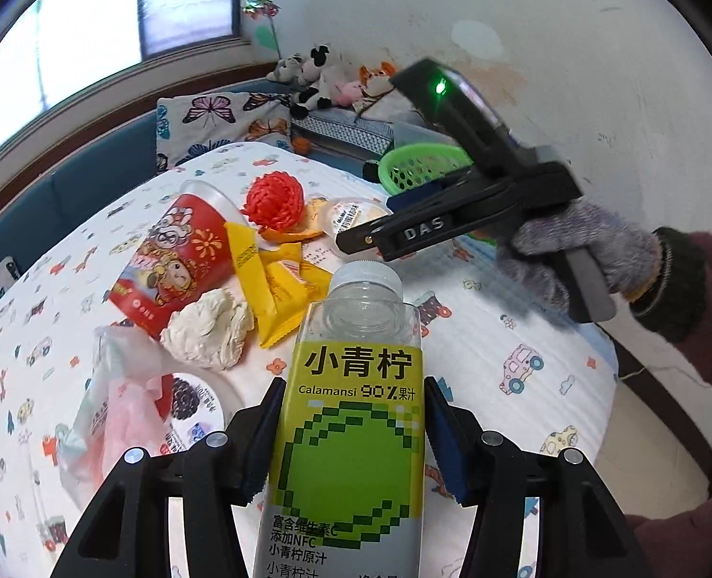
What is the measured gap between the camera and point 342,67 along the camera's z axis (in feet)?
3.49

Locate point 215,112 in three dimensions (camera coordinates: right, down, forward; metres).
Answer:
(-0.544, -0.708, 0.906)

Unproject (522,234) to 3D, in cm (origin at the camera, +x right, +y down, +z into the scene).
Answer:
(9.7, -3.4, 15.1)

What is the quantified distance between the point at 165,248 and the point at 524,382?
283mm

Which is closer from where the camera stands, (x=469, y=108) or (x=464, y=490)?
(x=464, y=490)

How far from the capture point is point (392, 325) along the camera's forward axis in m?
0.11

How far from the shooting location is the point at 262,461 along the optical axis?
0.238ft

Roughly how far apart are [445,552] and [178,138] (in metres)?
1.27

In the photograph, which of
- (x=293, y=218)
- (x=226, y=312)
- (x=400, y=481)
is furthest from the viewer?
(x=293, y=218)

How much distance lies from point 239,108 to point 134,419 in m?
1.23

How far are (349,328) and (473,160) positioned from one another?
0.11 metres

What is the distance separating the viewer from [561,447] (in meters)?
0.15

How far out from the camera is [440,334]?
0.707 ft

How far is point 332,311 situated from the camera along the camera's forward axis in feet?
0.38

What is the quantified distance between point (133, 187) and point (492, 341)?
1.28 meters

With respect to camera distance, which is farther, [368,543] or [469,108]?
[469,108]

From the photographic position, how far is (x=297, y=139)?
117.5 centimetres

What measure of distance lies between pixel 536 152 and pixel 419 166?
384 mm

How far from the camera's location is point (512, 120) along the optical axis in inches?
31.00

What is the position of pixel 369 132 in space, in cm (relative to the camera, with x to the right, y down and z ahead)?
(5.3, -59.1, 99.3)

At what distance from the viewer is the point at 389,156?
1.382 ft

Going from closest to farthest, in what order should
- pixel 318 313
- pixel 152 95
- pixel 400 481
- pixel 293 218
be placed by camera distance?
1. pixel 400 481
2. pixel 318 313
3. pixel 293 218
4. pixel 152 95

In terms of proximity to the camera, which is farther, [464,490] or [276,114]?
[276,114]
